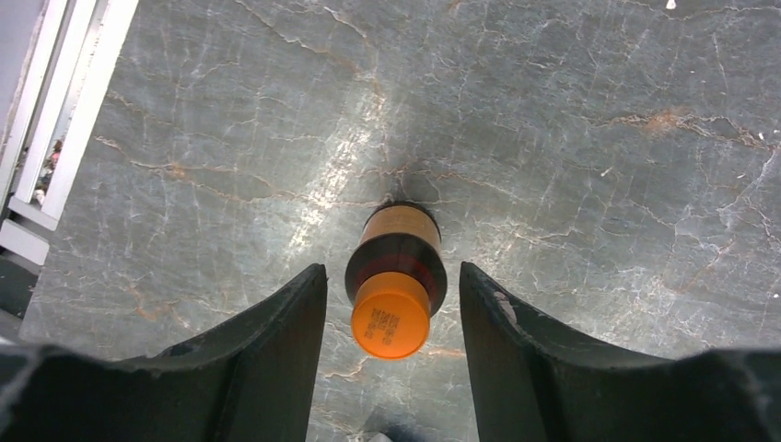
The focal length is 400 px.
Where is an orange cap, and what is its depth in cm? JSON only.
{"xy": [391, 308], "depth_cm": 13.6}
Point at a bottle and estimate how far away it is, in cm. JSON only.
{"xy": [394, 275], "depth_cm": 14.2}
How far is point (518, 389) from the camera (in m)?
0.076
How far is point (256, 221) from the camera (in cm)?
23.6
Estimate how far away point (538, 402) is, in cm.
6.7
